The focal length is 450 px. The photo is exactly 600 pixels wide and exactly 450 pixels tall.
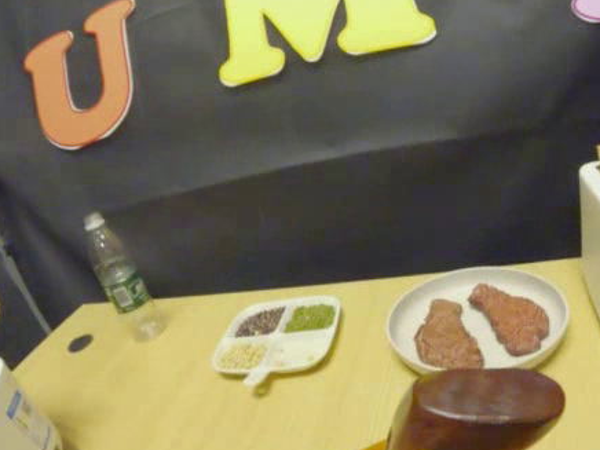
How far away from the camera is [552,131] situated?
0.567 meters

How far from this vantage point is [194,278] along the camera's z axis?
32.88 inches

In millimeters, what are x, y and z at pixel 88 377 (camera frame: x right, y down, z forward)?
(-344, 247, 594)

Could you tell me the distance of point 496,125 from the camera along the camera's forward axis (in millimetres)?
592

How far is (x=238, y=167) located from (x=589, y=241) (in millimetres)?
551

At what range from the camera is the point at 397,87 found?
62.7 centimetres

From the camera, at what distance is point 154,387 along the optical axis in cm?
52.5

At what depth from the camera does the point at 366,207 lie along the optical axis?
0.690m

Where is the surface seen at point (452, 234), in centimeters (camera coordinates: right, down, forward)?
(23.6, 1.5, 66.1)

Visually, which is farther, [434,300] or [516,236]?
[516,236]

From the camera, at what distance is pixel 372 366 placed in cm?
44.1

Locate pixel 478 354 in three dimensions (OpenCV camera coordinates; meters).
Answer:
(0.171, 0.144, 0.389)

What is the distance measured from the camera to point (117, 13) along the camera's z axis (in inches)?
28.86

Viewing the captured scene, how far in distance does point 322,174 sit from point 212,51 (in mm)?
318

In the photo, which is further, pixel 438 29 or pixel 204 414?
pixel 438 29

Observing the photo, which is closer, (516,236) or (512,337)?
(512,337)

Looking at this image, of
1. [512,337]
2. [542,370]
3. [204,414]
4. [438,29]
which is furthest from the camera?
[438,29]

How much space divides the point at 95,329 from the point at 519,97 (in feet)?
2.813

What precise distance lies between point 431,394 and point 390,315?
0.425m

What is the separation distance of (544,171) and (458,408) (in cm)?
63.5

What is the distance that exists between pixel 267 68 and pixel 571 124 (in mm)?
487

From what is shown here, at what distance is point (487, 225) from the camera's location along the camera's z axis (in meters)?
0.639

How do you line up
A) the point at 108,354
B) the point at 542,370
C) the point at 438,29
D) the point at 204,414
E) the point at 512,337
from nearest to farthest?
the point at 542,370 → the point at 512,337 → the point at 204,414 → the point at 438,29 → the point at 108,354
